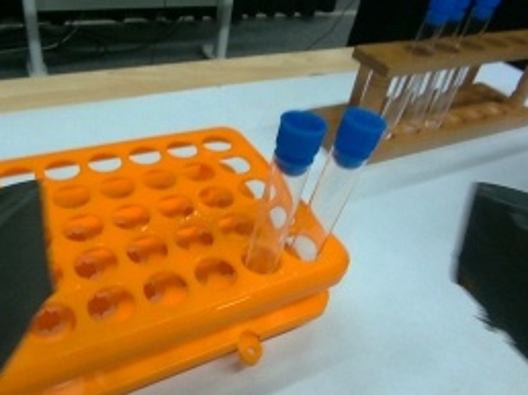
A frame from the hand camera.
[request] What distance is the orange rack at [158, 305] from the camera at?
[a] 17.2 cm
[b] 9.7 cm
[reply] a
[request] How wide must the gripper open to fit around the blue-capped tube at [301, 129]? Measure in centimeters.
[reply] 1.4 cm
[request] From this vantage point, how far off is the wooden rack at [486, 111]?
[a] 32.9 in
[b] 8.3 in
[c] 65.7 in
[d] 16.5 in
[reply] d
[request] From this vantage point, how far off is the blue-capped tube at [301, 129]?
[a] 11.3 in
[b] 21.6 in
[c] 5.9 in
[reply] c
